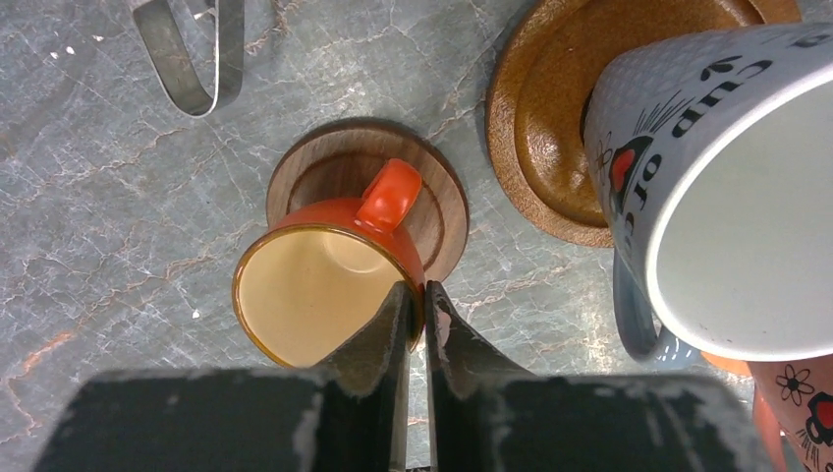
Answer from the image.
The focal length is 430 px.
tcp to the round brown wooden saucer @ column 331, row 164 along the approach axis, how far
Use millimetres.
The round brown wooden saucer @ column 331, row 164 is 53 millimetres ahead.
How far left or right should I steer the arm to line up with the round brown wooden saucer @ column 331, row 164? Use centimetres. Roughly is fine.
That's 4 centimetres to the left.
